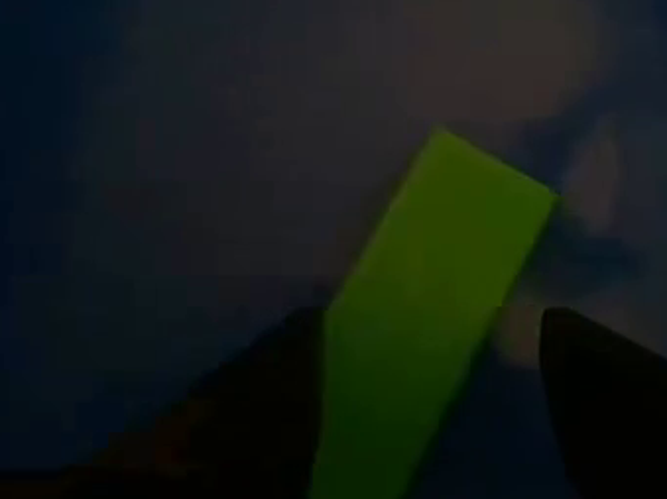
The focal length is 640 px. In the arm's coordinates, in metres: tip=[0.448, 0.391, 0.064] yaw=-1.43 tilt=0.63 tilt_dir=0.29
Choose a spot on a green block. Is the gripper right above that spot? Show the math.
Green block: at (408, 317)
Where the gripper would land: (439, 341)
Error right in the picture ≈ -0.006 m
Error up in the picture ≈ 0.005 m
Picture right, in the arm's axes = (cos(yaw), sin(yaw)) = (cos(-1.43), sin(-1.43)) = (0.140, -0.990)
Picture up, in the arm's axes = (-sin(yaw), cos(yaw)) = (0.990, 0.140)
Move = error right × picture right + error up × picture up = -0.006 × (0.140, -0.990) + 0.005 × (0.990, 0.140) = (0.004, 0.007) m
New position = tip + move = (0.448, 0.391) + (0.004, 0.007) = (0.452, 0.398) m
Length of the move = √(0.004² + 0.007²) = 0.008 m
Lined up (within 0.02 m)? 0.008 < 0.02, so yes
